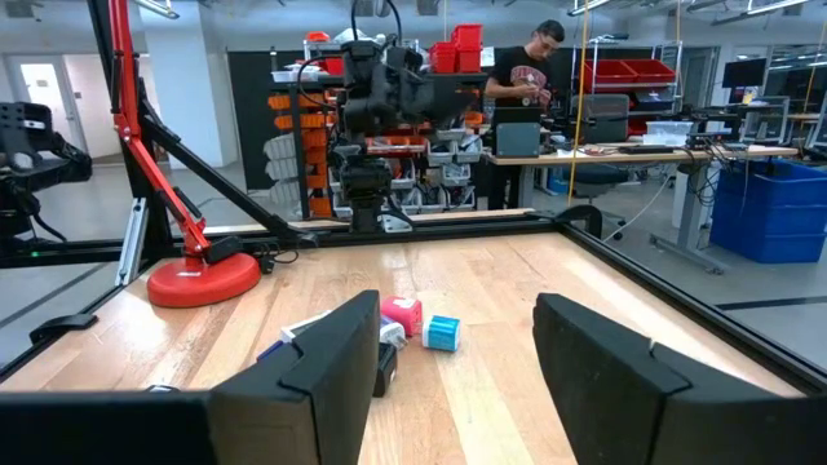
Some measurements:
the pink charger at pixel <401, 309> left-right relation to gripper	Left.
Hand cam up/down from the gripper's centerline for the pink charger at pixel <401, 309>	Down.
